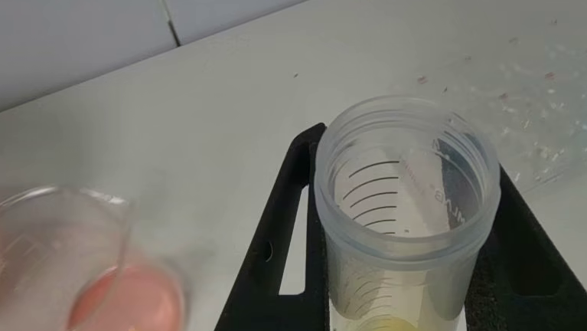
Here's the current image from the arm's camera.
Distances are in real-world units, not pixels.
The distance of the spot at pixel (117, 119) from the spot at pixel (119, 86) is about 3 cm.
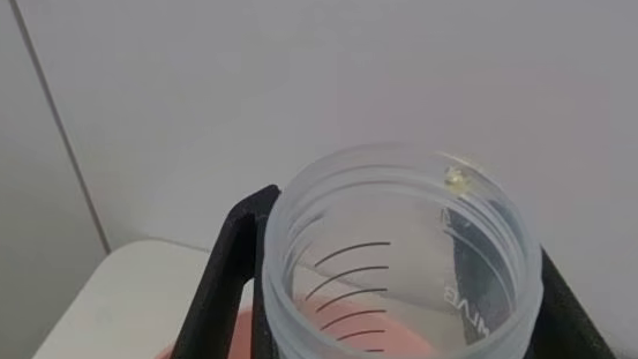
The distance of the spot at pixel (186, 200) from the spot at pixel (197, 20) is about 12 cm.
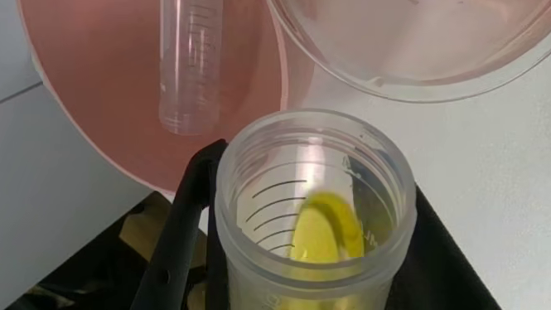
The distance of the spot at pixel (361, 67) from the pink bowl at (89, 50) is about 14 cm.
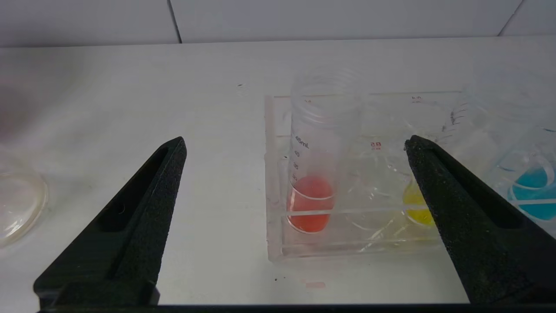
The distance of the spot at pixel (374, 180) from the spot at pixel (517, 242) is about 16 cm.
